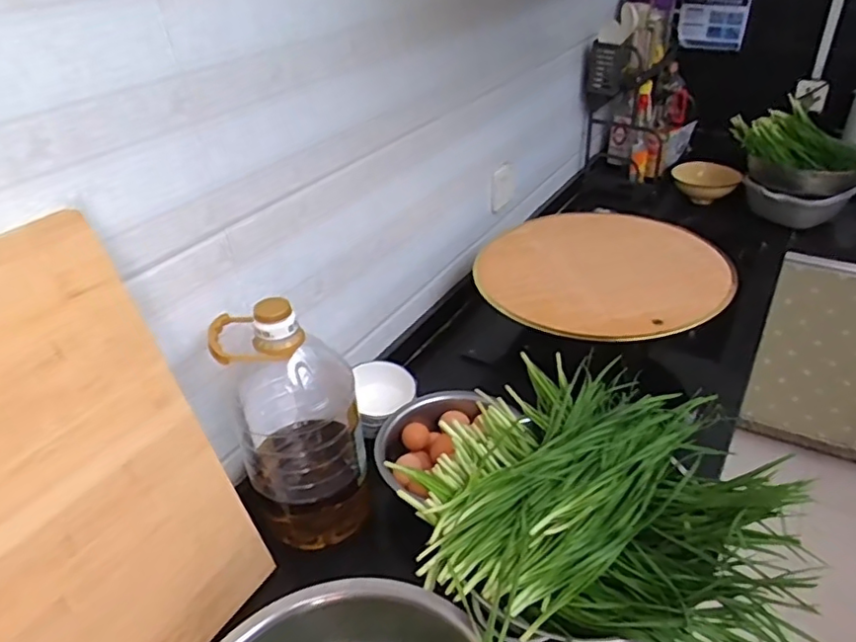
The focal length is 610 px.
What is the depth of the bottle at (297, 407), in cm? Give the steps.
Edge pixels: (262, 299), (333, 546)
Real size ≈ 33.0 cm
Apparent size = √((333 - 262)² + (546 - 299)²) = 257 px
Depth = focal length × real size / apparent size = 610 × 33.0 / 257 = 78.3 cm
